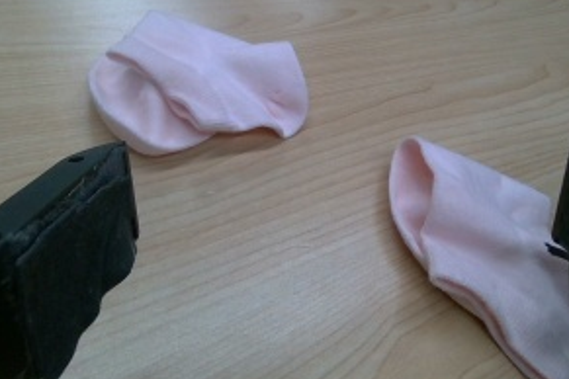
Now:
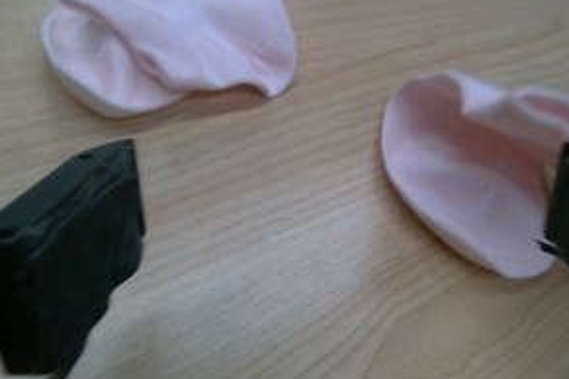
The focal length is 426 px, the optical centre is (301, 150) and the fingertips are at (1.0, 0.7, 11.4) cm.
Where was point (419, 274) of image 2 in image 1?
[416, 298]
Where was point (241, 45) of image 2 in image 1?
[259, 92]
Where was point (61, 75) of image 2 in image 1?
[104, 116]
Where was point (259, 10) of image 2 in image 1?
[275, 62]
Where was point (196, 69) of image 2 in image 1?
[221, 113]
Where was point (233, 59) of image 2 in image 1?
[253, 105]
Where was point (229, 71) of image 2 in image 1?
[250, 115]
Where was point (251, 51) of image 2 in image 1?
[268, 98]
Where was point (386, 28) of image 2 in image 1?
[387, 75]
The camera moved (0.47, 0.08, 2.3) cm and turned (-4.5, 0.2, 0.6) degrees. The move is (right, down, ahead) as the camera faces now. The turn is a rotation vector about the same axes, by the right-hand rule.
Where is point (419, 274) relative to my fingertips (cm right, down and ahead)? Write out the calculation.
In image 1: (416, 298)
Lens distortion: small
Without the rotation = (416, 298) rotated by (4.5, -0.2, -0.6) degrees = (413, 260)
Parallax in y = 260 - 274 = -14 px
Pixels from centre = 260 - 150 = 110 px
Depth = (focal length * move down - pixels from centre * move ahead) / parallax = (426 * 0.08 - 110 * 2.3) / (-14) = (34.08 - 253) / (-14) = -218.92 / (-14) = 15.6 cm
Right of the camera = (x - centre x) * depth / focal length = (419 - 301) * 15.6 / 426 = 4.3 cm
Down from the camera = (y - centre y) * depth / focal length = (274 - 150) * 15.6 / 426 = 4.5 cm
From the fingertips = (right, down, depth) - fingertips = (4.3, 4.5, 15.6) - (1.0, 0.7, 11.4) = (3.3, 3.8, 4.2) cm
Would the fingertips close on that exact spot? no
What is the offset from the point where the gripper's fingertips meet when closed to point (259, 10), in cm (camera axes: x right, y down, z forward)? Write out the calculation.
In image 1: (275, 62)
Lens distortion: small
Without the rotation = (275, 62) rotated by (4.5, -0.2, -0.6) degrees = (272, 27)
Parallax in y = 27 - 10 = 17 px
Pixels from centre = 27 - 150 = -123 px
Depth = (focal length * move down - pixels from centre * move ahead) / parallax = (426 * 0.08 - (-123) * 2.3) / 17 = (34.08 - (-282.9)) / 17 = 316.98 / 17 = 18.6 cm
Right of the camera = (x - centre x) * depth / focal length = (259 - 301) * 18.6 / 426 = -1.8 cm
Down from the camera = (y - centre y) * depth / focal length = (10 - 150) * 18.6 / 426 = -6.1 cm
From the fingertips = (right, down, depth) - fingertips = (-1.8, -6.1, 18.6) - (1.0, 0.7, 11.4) = (-2.8, -6.8, 7.2) cm
Would the fingertips close on that exact spot? no
